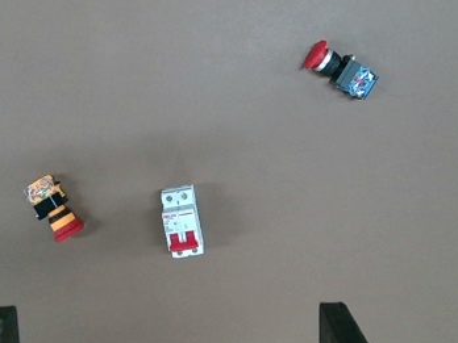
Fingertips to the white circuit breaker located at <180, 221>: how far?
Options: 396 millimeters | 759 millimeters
396 millimeters

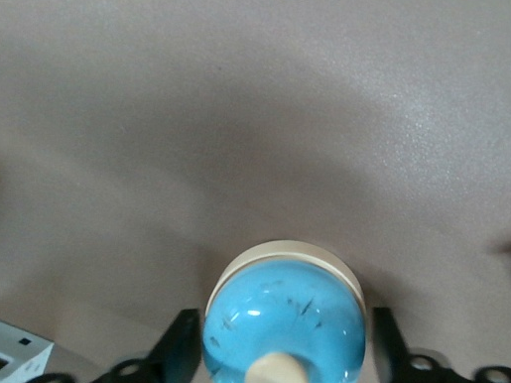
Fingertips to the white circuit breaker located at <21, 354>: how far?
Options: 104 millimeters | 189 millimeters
104 millimeters

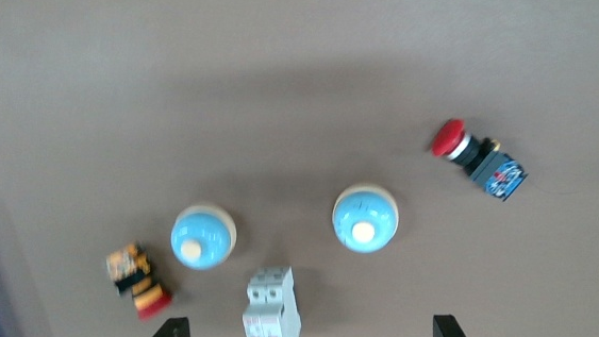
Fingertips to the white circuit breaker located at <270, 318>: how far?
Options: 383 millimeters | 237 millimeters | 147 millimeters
237 millimeters

